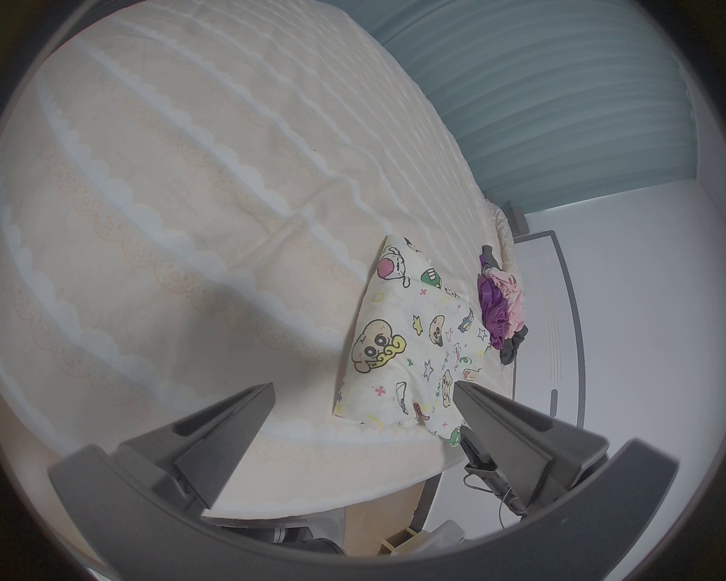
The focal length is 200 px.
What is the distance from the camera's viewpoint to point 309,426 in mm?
131

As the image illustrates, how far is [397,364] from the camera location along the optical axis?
0.15 m

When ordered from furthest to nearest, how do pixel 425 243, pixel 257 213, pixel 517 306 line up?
1. pixel 517 306
2. pixel 425 243
3. pixel 257 213

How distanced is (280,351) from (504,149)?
172.9 centimetres

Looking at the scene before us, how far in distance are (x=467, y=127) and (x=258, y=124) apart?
1499mm

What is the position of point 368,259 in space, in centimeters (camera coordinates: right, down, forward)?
(0.7, -3.3, 20.8)

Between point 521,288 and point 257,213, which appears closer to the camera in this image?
point 257,213

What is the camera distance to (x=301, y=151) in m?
0.17

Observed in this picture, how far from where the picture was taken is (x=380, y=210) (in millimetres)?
240

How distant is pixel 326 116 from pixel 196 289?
253 mm

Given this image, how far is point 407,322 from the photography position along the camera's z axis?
175 millimetres

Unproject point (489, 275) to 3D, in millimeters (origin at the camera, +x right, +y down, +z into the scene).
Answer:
(442, -54, 608)

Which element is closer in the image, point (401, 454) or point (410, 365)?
point (410, 365)

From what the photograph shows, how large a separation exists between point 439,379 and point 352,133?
1.125ft

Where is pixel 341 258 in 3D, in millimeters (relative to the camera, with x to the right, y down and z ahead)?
(-19, -30, 182)

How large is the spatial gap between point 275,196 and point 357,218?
92 millimetres

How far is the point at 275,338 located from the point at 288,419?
0.199 ft

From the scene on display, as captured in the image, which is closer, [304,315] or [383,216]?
[304,315]

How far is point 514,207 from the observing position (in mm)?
1418

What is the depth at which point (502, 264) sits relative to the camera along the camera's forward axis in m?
0.97

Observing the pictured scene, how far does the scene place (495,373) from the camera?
62.4cm

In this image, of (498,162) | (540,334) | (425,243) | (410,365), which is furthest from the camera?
(498,162)

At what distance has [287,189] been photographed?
15.2 centimetres
